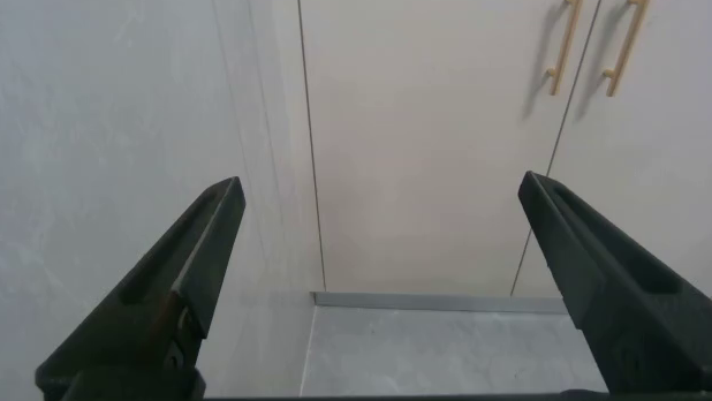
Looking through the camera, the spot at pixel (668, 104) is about 55.9 cm away.
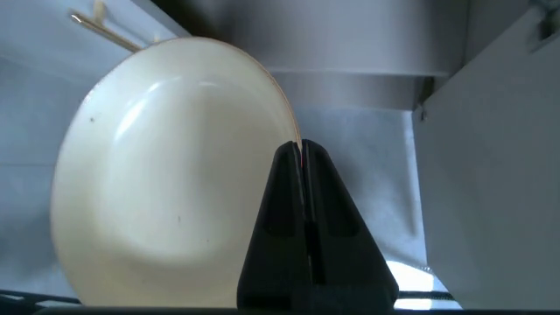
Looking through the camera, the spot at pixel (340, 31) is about 50.0 cm away.
